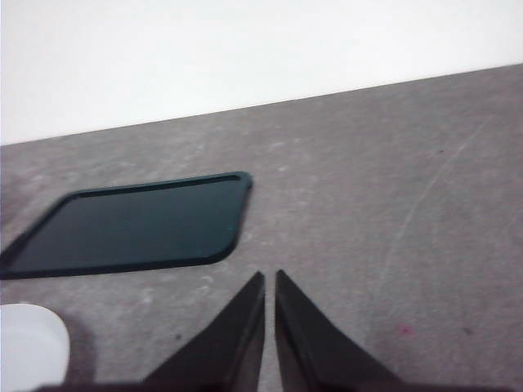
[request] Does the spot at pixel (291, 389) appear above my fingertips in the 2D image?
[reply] no
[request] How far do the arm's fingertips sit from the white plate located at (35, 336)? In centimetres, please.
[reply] 26.1 centimetres
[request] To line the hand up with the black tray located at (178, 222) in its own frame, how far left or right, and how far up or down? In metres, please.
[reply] 0.097 metres left and 0.099 metres down
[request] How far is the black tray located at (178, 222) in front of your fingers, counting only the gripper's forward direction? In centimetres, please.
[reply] 25.5 centimetres
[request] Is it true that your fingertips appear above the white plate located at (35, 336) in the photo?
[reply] yes
